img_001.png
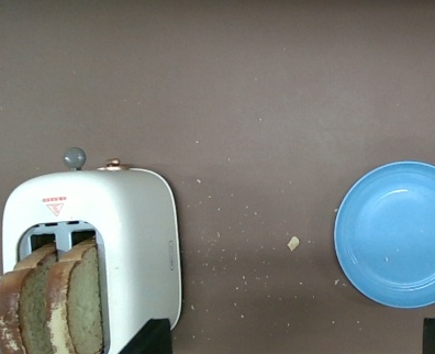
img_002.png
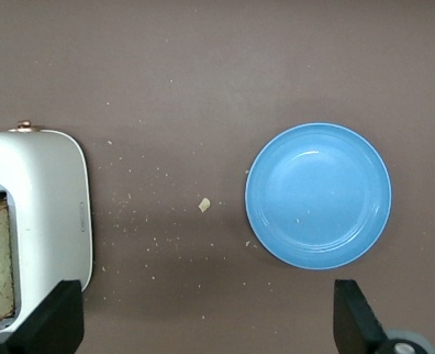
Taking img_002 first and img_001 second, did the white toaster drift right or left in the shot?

Right.

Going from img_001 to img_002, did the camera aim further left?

No.

